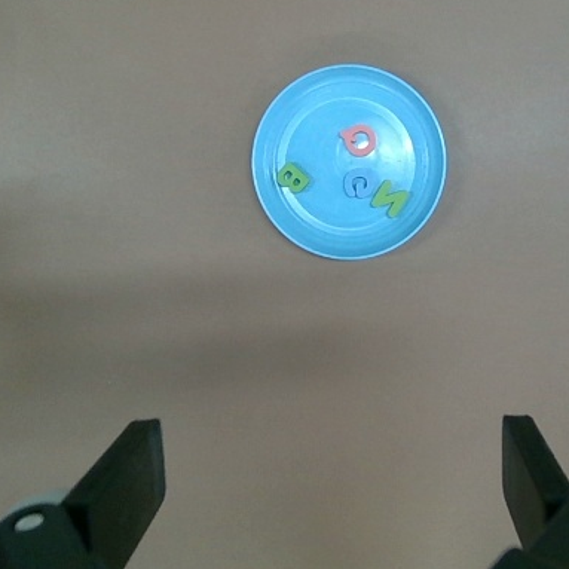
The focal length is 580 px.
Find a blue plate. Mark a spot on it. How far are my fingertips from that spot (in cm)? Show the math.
Where the fingertips would meet: pixel (332, 427), depth ≈ 16.4 cm
Blue plate: pixel (348, 155), depth ≈ 60.3 cm
Forward = object depth - fingertip depth = 60.3 - 16.4 = 43.9 cm
Right of the fingertips ≈ -1.2 cm
Down from the fingertips ≈ -12.5 cm
Distance = sqrt(forward^2 + right^2 + down^2) = sqrt(43.9^2 + (-1.2)^2 + (-12.5)^2) = 45.7 cm
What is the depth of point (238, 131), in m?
0.61
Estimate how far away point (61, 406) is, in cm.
63.8
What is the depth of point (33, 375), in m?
0.64
